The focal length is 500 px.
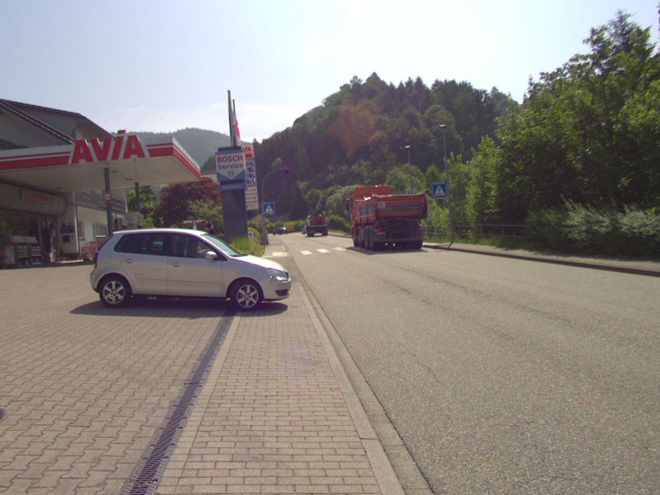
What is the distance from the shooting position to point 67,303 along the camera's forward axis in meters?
9.49

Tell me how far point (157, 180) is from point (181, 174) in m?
1.97

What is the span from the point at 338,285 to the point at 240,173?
27.3 ft

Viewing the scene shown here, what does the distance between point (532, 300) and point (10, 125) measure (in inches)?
1162

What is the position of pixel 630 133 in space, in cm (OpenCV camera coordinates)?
(832, -312, 1515)

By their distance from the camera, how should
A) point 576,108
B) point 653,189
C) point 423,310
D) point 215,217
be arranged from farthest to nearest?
point 215,217
point 576,108
point 653,189
point 423,310

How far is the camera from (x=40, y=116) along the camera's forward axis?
28.8 meters

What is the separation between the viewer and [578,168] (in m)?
20.1

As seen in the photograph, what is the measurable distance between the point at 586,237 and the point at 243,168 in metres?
11.9

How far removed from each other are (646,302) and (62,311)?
9.34m

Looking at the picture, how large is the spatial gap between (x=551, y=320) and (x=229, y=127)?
1740 cm

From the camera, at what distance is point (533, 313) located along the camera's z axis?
25.1ft

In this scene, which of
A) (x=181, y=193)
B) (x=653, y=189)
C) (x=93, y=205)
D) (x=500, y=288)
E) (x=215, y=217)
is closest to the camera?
(x=500, y=288)

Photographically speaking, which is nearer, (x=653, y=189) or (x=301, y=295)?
(x=301, y=295)

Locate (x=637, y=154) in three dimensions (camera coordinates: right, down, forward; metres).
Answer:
(9.14, -2.77, 16.34)

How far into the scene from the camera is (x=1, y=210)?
21.7 m

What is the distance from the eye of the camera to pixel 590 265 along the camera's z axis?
1360cm

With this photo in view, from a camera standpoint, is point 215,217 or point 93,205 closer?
point 93,205

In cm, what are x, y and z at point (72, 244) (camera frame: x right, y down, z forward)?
(-1481, -15, 2747)

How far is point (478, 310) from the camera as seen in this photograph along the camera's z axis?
828 centimetres

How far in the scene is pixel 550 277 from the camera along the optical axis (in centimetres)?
1175

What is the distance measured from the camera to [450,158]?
105ft
